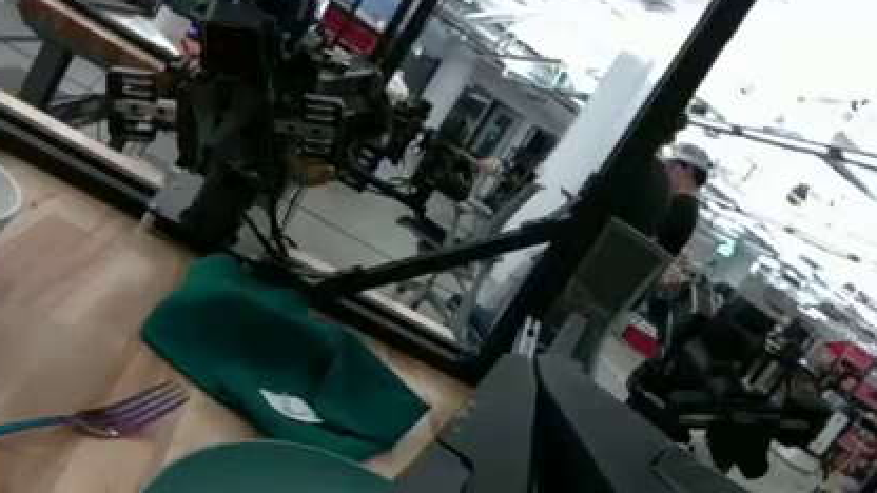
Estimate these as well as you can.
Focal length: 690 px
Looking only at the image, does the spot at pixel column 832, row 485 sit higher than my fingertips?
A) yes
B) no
B)
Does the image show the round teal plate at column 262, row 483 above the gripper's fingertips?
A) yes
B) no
B)
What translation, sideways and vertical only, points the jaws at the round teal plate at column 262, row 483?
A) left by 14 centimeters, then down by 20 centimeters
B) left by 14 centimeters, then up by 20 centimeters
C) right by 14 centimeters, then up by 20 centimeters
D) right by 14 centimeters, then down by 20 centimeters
A)
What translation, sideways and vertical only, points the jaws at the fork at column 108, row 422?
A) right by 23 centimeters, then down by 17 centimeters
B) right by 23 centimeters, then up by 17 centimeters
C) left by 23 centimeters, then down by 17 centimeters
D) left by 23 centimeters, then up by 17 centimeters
C)
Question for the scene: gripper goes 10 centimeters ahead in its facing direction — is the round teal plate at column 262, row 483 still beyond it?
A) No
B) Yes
B)
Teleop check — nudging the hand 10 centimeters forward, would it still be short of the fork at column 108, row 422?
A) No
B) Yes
B)
